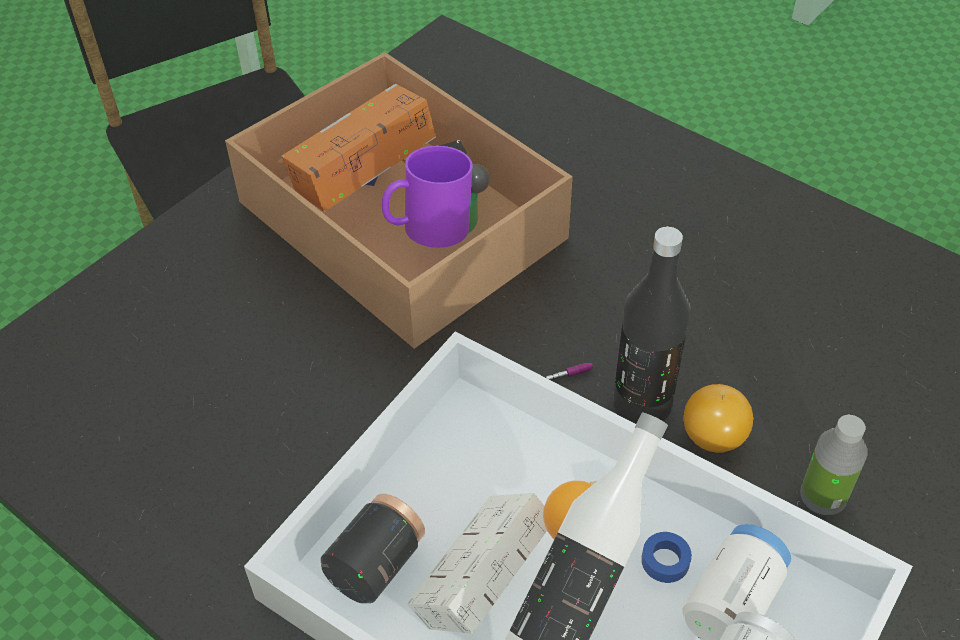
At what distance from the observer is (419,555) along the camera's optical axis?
1.32 metres

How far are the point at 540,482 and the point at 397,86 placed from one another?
636 millimetres

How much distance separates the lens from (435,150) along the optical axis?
1.56 meters

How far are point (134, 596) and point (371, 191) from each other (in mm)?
706

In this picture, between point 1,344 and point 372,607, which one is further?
point 1,344

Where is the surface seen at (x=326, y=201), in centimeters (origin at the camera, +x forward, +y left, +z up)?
(158.4, 21.4, 16.5)

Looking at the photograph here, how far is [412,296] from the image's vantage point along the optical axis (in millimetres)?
1452

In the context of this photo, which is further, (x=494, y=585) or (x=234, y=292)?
(x=234, y=292)

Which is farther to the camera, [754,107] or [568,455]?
[754,107]

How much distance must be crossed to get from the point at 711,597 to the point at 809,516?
15.7 centimetres

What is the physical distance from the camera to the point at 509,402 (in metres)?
1.46

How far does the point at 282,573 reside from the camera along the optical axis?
129.0 cm

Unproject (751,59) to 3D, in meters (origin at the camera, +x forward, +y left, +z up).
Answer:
(3.447, -0.823, 0.790)

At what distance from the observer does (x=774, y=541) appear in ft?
4.08

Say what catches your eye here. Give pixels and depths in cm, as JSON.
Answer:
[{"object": "bottle", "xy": [590, 548], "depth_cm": 113.5}, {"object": "box", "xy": [480, 563], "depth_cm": 121.3}]

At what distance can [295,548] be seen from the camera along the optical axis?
50.83 inches

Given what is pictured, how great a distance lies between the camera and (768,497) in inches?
50.41

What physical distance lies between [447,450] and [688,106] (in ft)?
7.04
